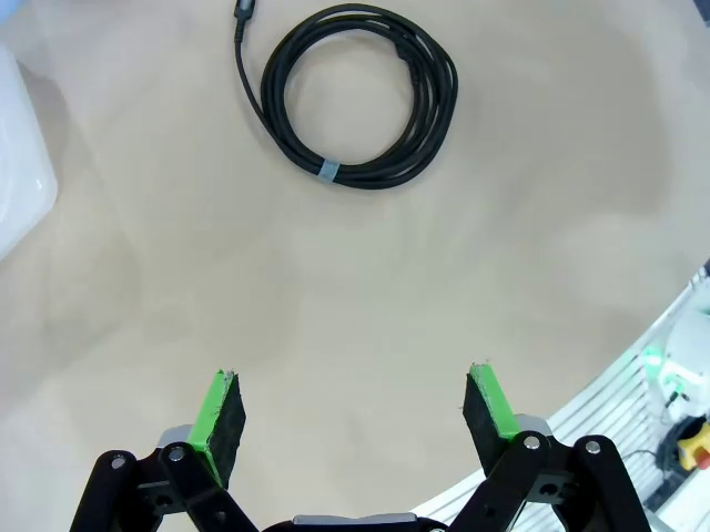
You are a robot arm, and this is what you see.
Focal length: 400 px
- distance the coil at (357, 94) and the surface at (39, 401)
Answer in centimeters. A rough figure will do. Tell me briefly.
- Roughly 37 centimetres in a straight line.
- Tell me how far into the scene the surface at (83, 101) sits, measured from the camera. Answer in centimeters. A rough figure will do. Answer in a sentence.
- It's about 24 centimetres away.
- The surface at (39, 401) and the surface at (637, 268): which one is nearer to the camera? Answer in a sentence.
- It's the surface at (39, 401).
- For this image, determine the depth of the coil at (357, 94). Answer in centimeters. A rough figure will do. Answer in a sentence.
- I'd say 28 centimetres.
